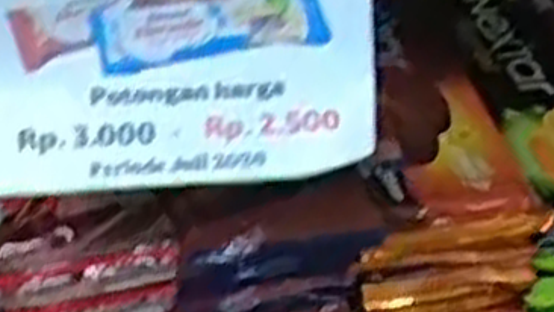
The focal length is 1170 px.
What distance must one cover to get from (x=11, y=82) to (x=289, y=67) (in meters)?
0.066

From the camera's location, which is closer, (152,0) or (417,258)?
(152,0)

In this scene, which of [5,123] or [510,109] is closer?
[5,123]

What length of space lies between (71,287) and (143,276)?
2.5 cm

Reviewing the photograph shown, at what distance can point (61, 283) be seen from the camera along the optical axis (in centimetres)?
38.9

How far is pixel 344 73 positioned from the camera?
0.282 metres

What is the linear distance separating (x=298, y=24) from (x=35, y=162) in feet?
0.231

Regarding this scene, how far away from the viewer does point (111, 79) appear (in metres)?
0.275

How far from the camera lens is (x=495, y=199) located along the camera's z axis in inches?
15.76

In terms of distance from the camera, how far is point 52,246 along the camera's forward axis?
1.266 feet

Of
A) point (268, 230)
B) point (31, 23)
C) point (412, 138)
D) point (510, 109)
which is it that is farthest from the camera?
point (510, 109)

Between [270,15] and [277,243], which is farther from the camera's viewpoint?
[277,243]

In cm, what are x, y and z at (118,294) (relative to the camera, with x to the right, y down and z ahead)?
(-5.3, 4.7, 39.3)

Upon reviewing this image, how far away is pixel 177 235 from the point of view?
0.382 metres

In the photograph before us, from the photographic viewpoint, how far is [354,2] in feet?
0.921

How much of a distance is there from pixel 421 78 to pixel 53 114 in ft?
0.681

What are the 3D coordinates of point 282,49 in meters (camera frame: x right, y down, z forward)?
(0.001, -0.026, 0.280)

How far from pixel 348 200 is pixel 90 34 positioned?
0.132 metres

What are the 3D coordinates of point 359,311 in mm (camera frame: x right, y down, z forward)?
(29, 54, 411)

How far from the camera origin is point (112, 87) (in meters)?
0.275

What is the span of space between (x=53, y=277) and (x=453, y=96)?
0.535 ft

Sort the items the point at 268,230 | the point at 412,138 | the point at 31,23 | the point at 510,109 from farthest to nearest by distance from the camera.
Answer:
the point at 510,109, the point at 412,138, the point at 268,230, the point at 31,23

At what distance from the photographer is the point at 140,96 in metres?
0.276
